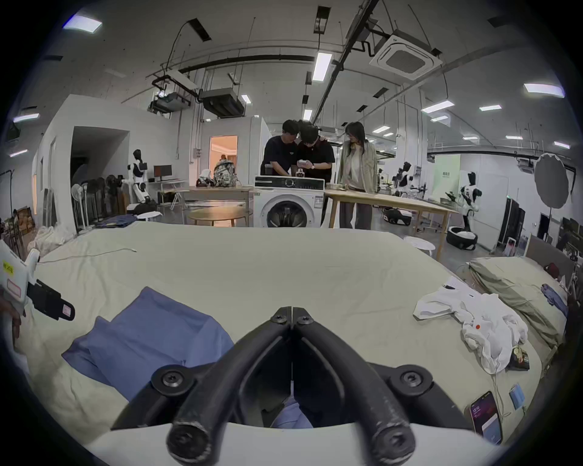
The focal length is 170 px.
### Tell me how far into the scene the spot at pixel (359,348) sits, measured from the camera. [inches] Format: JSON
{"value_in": 10.3}

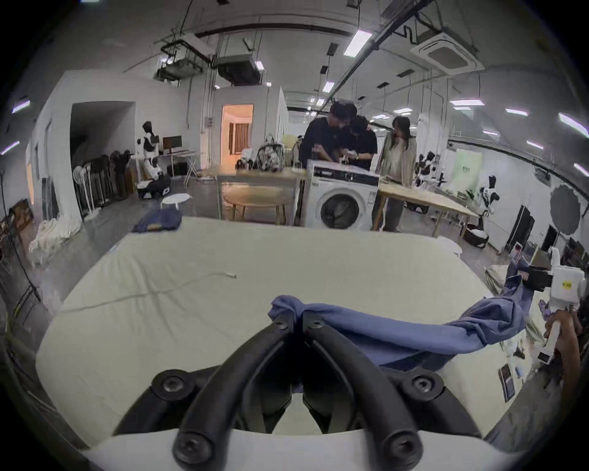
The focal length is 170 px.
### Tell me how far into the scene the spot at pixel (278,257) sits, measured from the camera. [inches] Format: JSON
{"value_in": 27.1}

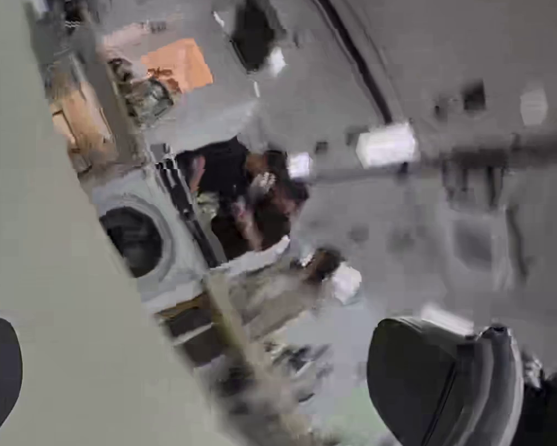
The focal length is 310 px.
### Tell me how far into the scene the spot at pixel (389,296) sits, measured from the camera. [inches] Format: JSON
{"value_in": 277.7}

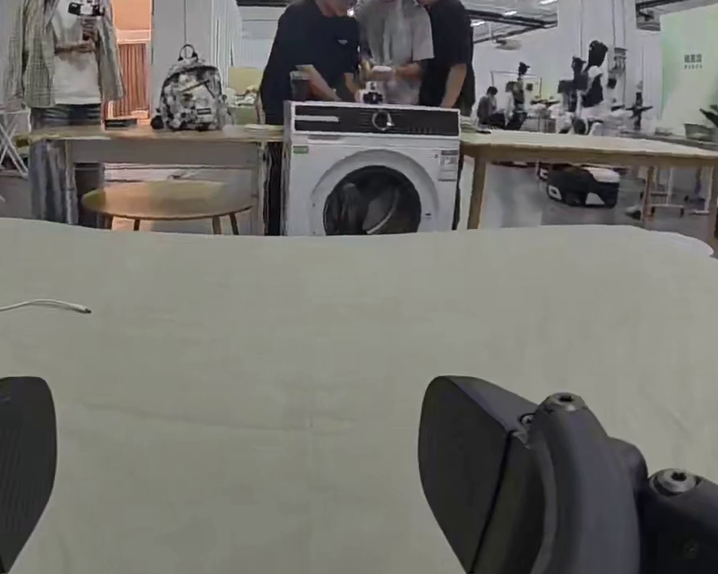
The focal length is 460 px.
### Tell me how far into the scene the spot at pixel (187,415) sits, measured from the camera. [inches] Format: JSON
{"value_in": 16.4}

